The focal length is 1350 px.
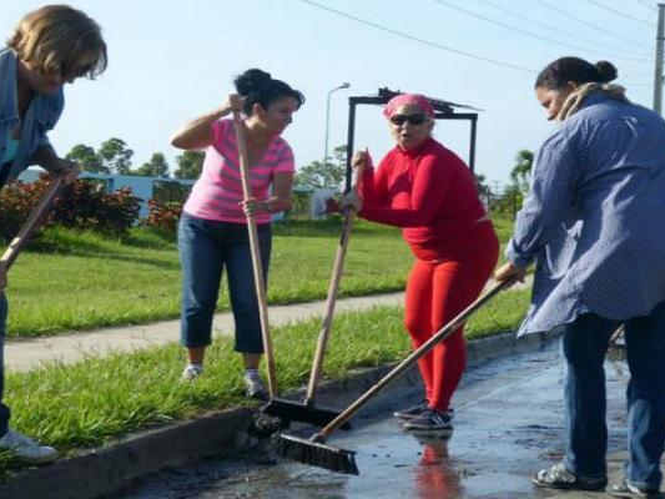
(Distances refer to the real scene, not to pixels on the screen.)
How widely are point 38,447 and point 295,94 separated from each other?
2543 millimetres

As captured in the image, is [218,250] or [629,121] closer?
[629,121]

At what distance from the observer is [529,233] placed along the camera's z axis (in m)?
5.22

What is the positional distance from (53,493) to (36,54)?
5.43 ft

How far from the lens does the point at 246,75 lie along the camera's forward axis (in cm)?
685

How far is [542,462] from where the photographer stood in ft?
20.3

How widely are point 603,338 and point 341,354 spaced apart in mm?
3337

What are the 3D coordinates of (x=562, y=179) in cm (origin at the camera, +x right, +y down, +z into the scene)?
(86, -27, 511)

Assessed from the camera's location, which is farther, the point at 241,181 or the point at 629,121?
the point at 241,181

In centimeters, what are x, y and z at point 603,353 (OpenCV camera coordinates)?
(105, 40, 528)

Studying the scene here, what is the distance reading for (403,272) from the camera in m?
19.1

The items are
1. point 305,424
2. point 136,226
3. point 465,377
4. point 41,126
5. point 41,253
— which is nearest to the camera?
point 41,126

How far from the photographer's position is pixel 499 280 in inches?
217

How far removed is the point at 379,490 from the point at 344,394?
2.26 metres

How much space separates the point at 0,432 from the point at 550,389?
4.54 m

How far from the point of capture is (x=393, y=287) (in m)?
15.4

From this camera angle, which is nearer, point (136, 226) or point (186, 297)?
point (186, 297)

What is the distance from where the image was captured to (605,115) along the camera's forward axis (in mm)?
5135

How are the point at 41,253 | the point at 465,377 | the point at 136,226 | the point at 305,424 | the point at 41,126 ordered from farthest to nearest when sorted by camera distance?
the point at 136,226
the point at 41,253
the point at 465,377
the point at 305,424
the point at 41,126

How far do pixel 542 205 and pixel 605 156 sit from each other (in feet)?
0.97

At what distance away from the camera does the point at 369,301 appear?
13775 mm

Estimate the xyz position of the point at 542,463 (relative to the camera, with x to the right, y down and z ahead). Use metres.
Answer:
(0.95, 0.97, 6.16)

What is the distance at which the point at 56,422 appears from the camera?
559cm
